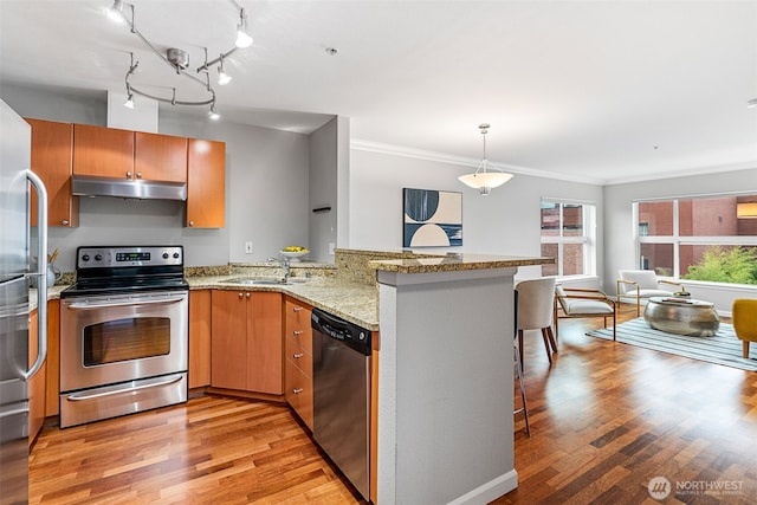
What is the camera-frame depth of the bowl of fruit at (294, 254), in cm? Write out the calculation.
Edge pixels: (279, 251), (310, 251)
Real span across the view ≈ 27.9 cm
Span in pixels = 310 − 279 = 31 px
Focal length ≈ 370 px
Distance = focal length × real span / span in pixels = 370 × 27.9 / 31 = 333.0 cm
